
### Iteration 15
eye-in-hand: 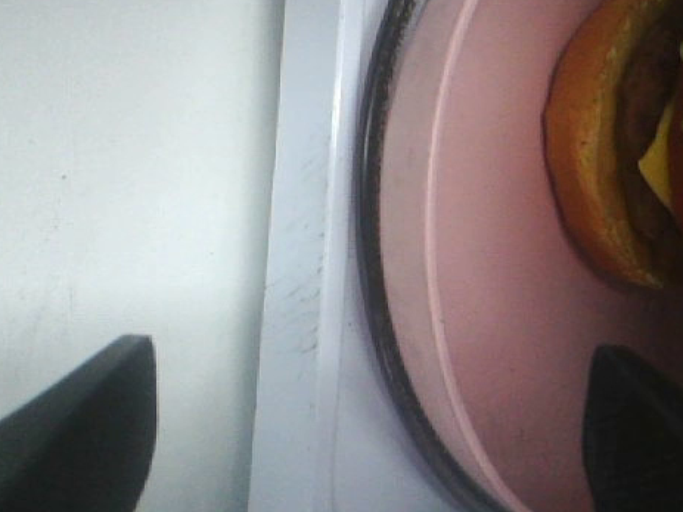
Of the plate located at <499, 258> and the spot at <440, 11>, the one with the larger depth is the plate located at <499, 258>.
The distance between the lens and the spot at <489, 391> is 0.229 m.

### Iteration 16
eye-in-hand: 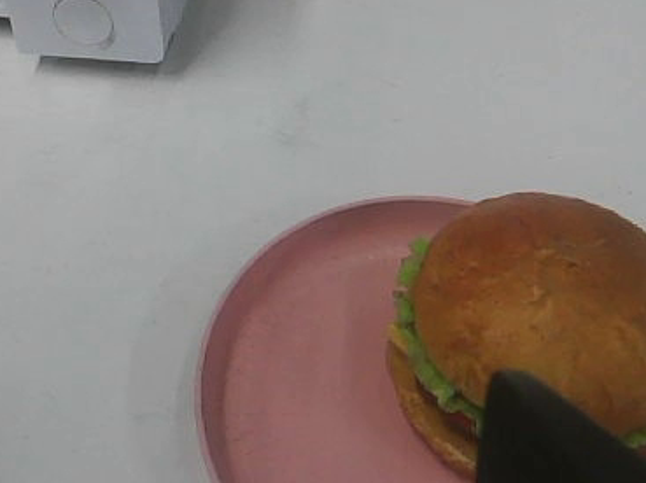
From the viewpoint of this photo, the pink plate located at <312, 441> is 0.383 m away.

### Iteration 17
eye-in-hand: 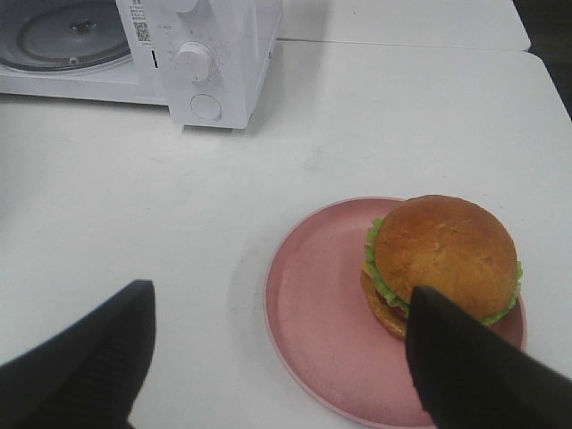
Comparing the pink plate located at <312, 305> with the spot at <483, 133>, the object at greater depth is the spot at <483, 133>.
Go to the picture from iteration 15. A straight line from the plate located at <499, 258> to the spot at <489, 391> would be 0.041 m long.
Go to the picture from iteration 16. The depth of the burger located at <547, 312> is 0.317 m.
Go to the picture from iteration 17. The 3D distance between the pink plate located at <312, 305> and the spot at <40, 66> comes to 0.441 m.
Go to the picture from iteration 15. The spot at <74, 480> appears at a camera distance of 0.091 m.
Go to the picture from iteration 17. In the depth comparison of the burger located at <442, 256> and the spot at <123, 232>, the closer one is the burger located at <442, 256>.
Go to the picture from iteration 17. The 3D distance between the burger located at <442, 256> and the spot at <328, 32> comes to 0.513 m.
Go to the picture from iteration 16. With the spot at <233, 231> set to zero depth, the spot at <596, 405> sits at -0.147 m.
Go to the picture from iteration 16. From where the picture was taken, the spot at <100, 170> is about 0.487 m away.
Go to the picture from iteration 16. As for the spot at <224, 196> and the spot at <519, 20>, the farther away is the spot at <519, 20>.
